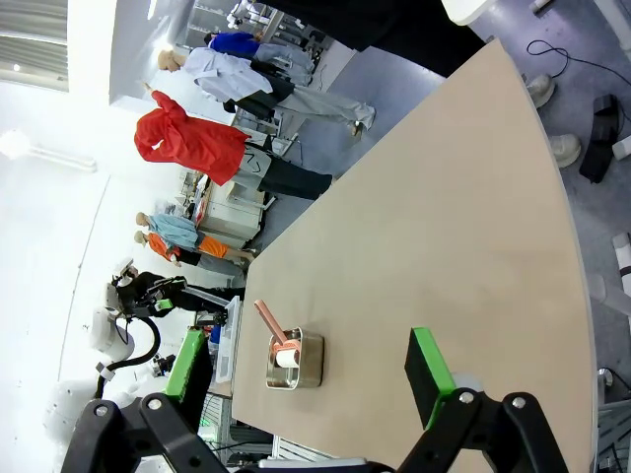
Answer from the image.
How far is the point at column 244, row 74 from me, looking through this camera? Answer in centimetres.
214.7 cm
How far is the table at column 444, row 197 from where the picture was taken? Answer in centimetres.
49.0 cm
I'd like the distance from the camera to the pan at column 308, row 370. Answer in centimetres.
65.2 cm
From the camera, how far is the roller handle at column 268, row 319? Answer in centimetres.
73.9 cm
